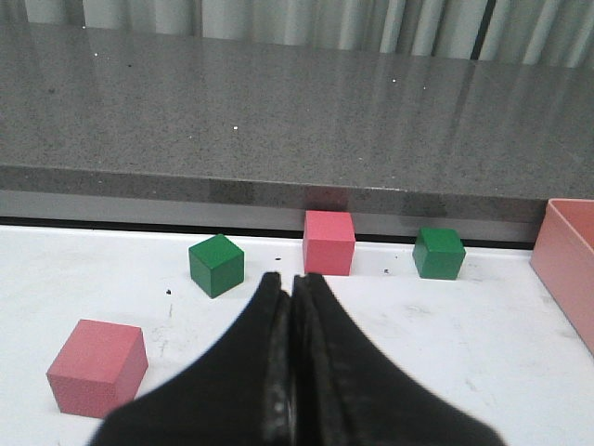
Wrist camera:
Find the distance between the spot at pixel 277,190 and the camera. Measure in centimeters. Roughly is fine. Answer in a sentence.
Looking through the camera, the spot at pixel 277,190 is about 60 cm away.
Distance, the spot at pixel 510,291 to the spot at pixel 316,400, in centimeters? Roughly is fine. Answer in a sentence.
The Euclidean distance from the spot at pixel 510,291 to the spot at pixel 316,400 measures 59 cm.
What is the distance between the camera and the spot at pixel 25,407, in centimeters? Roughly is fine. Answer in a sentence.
Measured from the camera, the spot at pixel 25,407 is 41 cm away.
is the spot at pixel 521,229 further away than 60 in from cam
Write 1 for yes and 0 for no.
0
